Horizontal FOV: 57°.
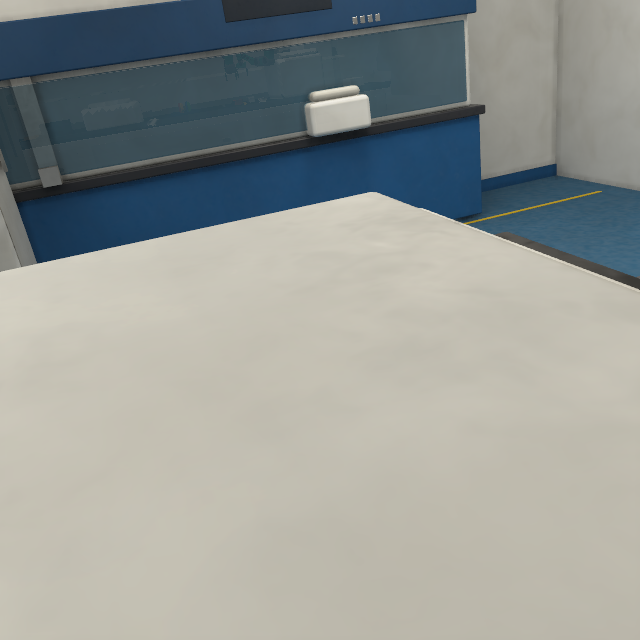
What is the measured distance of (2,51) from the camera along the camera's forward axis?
10.064 ft

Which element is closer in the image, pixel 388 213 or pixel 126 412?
pixel 126 412

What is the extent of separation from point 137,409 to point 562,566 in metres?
0.14

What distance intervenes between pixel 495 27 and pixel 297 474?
203.57 inches

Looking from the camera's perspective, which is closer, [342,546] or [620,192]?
[342,546]

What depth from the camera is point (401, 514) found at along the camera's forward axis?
142mm

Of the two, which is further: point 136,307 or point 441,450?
point 136,307

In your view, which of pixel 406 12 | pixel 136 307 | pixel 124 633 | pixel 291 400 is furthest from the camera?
pixel 406 12

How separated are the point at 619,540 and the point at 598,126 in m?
5.19

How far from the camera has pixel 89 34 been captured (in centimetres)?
316.3

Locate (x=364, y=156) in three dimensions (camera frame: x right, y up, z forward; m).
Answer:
(0.296, 1.088, 3.923)

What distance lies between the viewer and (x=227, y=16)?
131.47 inches

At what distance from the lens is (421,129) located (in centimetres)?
398.4

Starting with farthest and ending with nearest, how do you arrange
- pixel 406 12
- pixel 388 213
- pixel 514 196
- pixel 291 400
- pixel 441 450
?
pixel 514 196
pixel 406 12
pixel 388 213
pixel 291 400
pixel 441 450

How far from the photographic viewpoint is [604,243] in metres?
3.48

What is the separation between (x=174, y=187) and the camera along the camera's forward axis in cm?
360.7

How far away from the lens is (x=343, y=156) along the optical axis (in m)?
3.88

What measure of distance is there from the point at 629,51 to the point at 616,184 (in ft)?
3.11

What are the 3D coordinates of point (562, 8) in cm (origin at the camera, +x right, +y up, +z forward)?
(191.3, 245.8, 465.1)

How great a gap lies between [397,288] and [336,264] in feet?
0.18

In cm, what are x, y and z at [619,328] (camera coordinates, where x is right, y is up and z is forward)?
(10.7, -0.3, 21.1)

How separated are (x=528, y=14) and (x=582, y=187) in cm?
141.9

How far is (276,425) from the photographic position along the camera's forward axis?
0.18 meters
